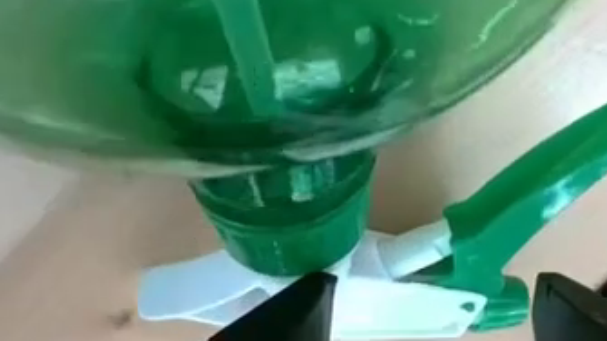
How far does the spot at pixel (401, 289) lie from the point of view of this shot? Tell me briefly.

Measured from the camera, the spot at pixel (401, 289) is 116 mm away.

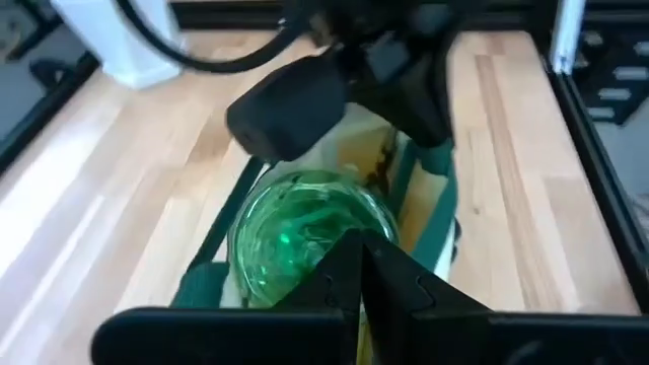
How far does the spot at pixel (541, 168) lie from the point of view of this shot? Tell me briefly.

Measured from the camera, the spot at pixel (541, 168) is 384 mm away.

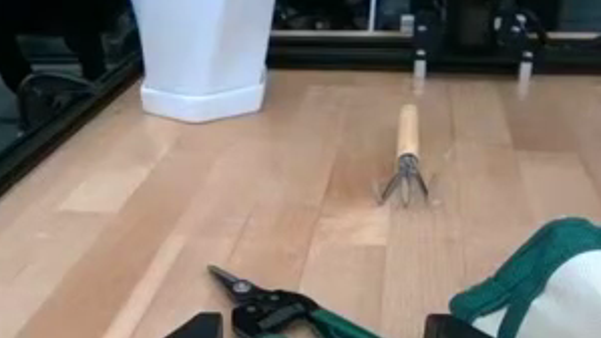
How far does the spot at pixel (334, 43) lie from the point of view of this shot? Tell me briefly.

Measured from the camera, the spot at pixel (334, 43) is 796 mm away.

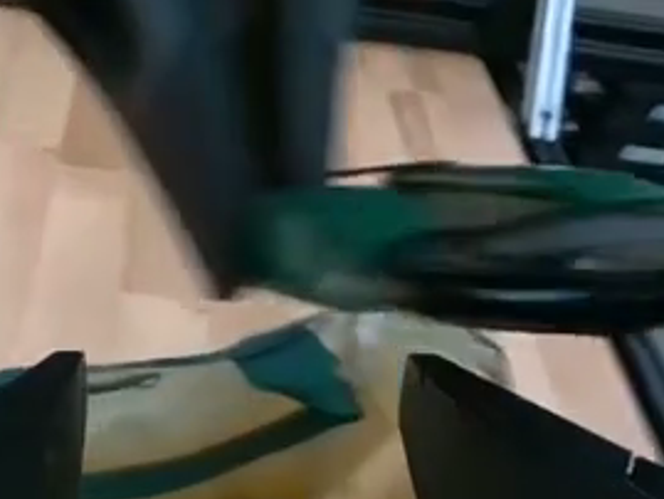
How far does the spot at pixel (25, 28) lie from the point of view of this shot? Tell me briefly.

Measured from the camera, the spot at pixel (25, 28) is 583 mm away.

